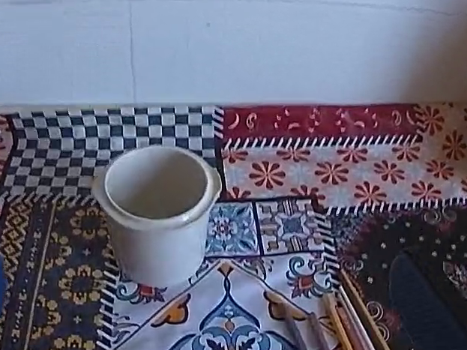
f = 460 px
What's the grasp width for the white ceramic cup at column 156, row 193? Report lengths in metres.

Probably around 0.088 metres.

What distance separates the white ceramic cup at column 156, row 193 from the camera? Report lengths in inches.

That's 15.3 inches.

